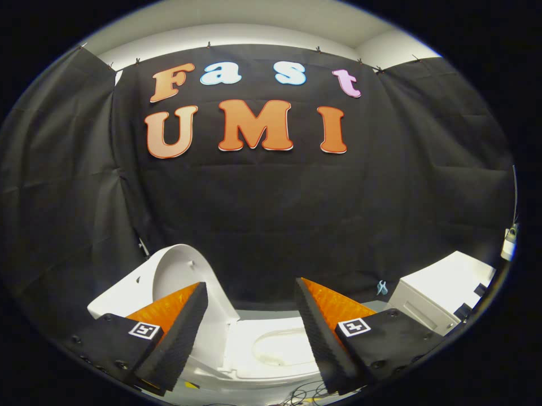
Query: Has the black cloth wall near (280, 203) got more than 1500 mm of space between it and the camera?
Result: No.
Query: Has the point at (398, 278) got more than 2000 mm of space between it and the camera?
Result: No.
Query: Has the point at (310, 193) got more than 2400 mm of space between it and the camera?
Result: No.
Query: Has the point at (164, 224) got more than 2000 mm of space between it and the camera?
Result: No.
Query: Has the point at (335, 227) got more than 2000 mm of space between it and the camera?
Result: No.
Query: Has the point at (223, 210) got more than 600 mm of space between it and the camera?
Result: Yes.
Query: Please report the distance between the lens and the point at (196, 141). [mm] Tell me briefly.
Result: 892 mm, roughly.
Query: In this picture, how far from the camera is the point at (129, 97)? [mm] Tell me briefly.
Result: Close to 747 mm.
